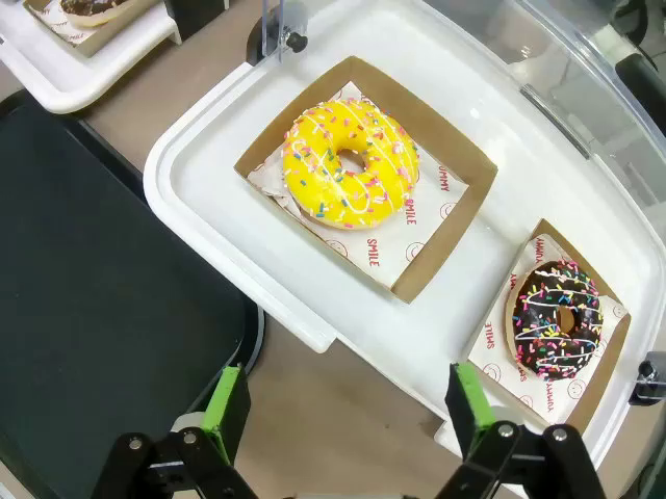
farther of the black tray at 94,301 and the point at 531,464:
the black tray at 94,301
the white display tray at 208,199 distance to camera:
0.248m
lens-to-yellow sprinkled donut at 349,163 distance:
0.255m
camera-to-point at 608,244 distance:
0.303m
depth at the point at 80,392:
0.219m
